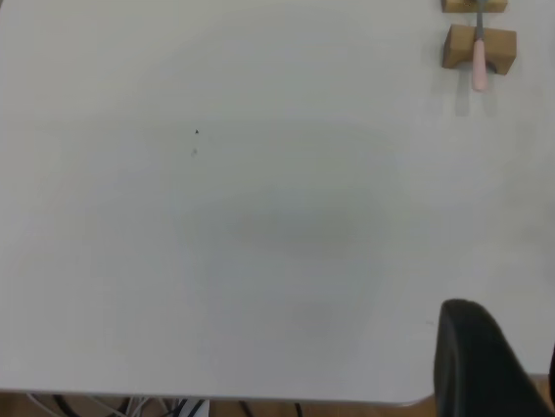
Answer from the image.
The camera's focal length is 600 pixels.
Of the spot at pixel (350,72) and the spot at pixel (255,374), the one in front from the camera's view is the spot at pixel (255,374).
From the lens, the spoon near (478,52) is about 547 millimetres away.
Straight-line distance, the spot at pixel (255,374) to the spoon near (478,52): 347 millimetres.
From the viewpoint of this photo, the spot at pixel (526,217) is 509 millimetres away.
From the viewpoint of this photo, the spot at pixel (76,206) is 523 millimetres away.
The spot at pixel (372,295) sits 481 millimetres from the camera.
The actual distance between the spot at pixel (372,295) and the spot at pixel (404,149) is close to 143 millimetres.
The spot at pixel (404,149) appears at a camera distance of 542 millimetres.
